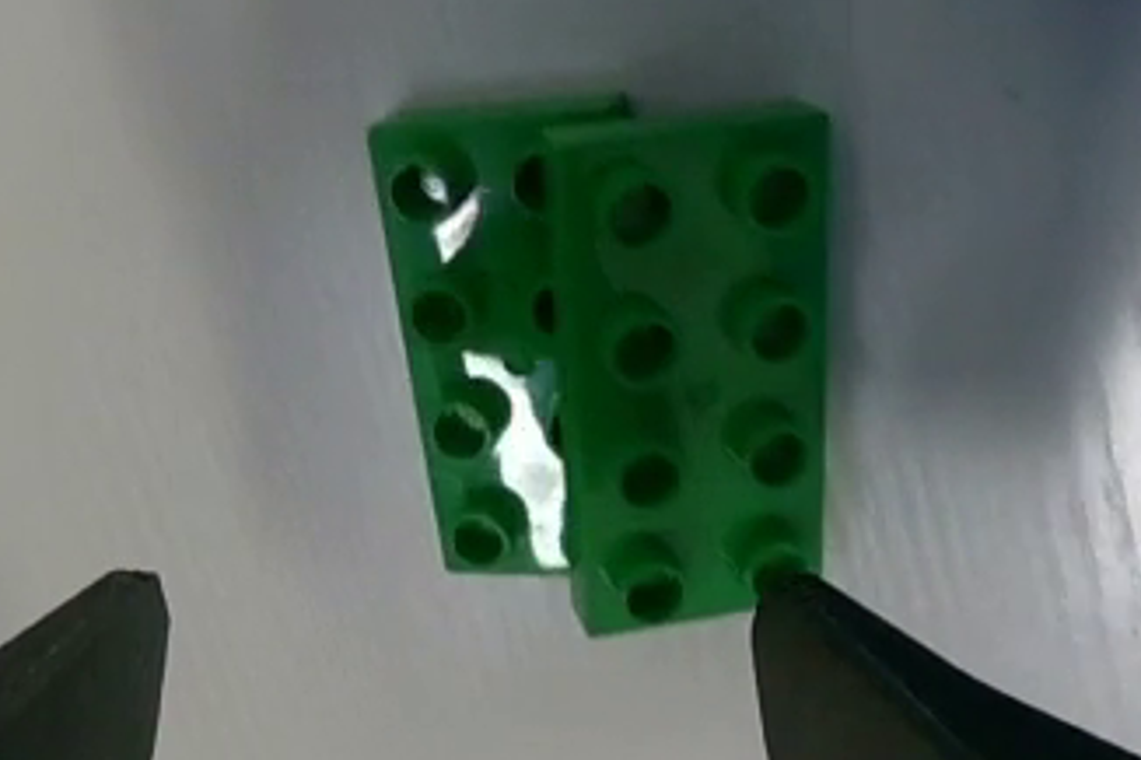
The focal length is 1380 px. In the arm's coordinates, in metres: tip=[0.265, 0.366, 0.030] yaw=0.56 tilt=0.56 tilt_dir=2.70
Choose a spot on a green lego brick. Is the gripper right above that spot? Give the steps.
Green lego brick: pixel (691, 222)
Where the gripper would land: (537, 481)
Offset right in the image ~ 0.018 m
Offset up in the image ~ 0.037 m
Image right, in the arm's axes = (cos(yaw), sin(yaw)) = (cos(0.56), sin(0.56)) = (0.847, 0.531)
Image up, in the arm's axes = (-sin(yaw), cos(yaw)) = (-0.531, 0.847)
Move = offset right * image right + offset up * image up = 0.018 * (0.847, 0.531) + 0.037 * (-0.531, 0.847) = (-0.004, 0.041) m
Target = tip + move = (0.265, 0.366) + (-0.004, 0.041) = (0.261, 0.407) m
Length of the move = sqrt((-0.004)**2 + 0.041**2) = 0.041 m
Lined up (within 0.02 m)? 0.041 >= 0.02, so no
